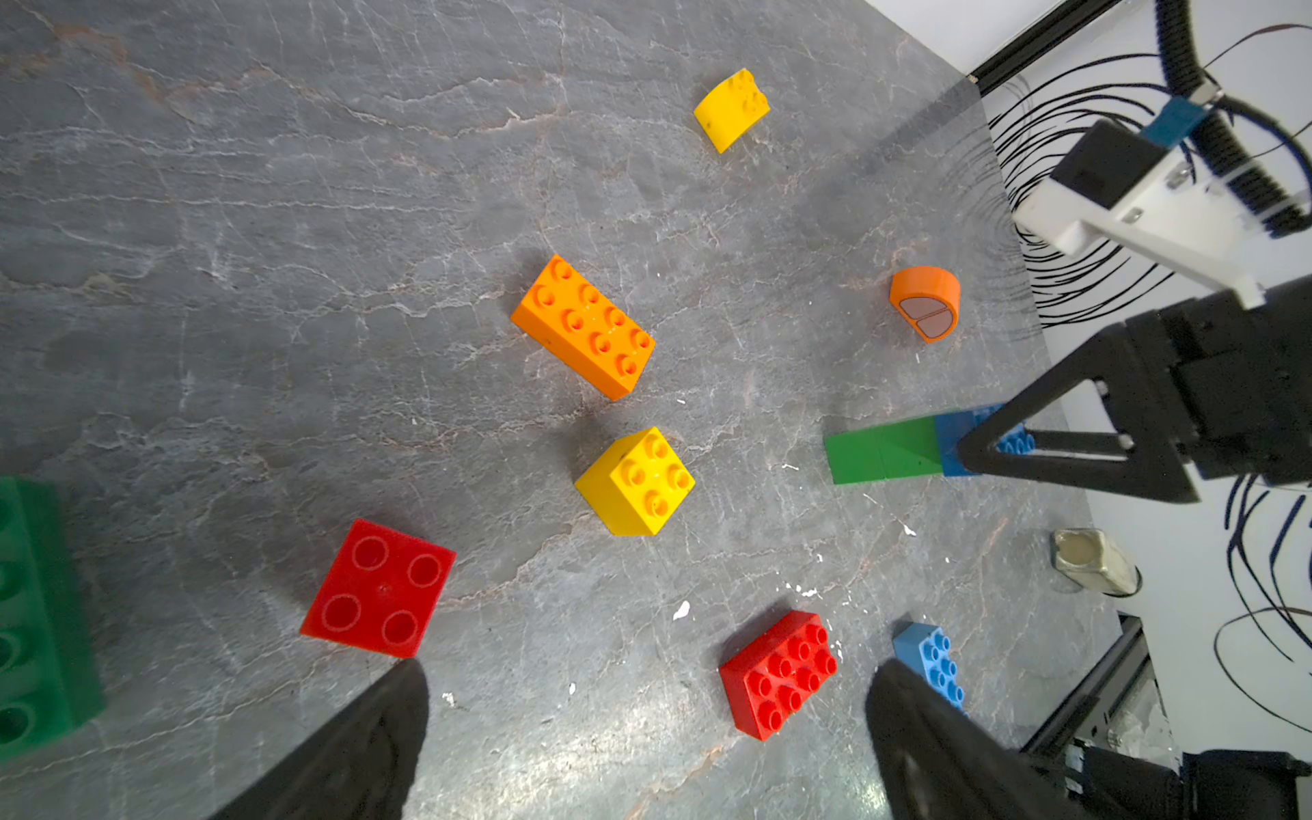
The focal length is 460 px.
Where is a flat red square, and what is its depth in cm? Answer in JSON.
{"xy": [380, 590], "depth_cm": 13.7}
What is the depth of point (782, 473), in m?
0.292
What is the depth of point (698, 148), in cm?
30.8
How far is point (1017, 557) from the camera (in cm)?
44.3
